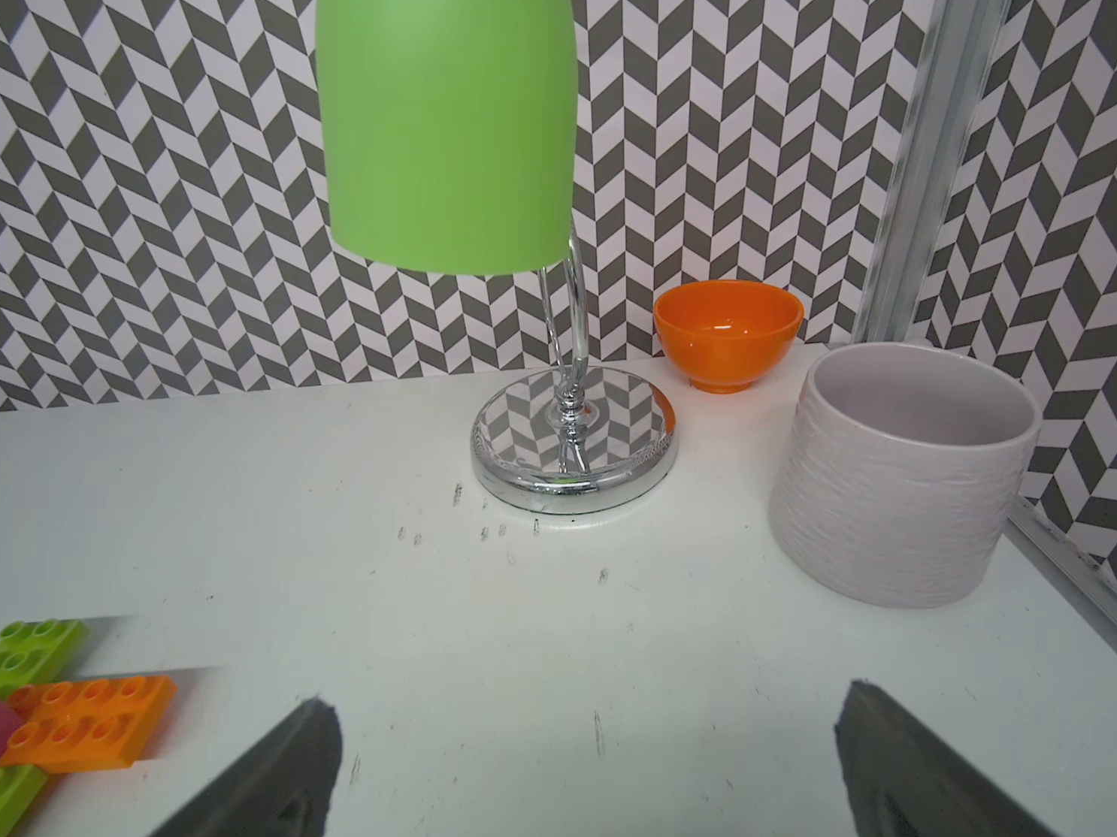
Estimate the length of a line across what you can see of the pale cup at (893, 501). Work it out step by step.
Real size: about 13.2 cm
Opposite edges: (866, 602), (936, 349)
Size in pixels = sqrt((936 - 866)^2 + (602 - 349)^2) = 263 px
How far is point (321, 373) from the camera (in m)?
0.50
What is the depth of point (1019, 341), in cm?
33.7
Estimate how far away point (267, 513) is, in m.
0.34
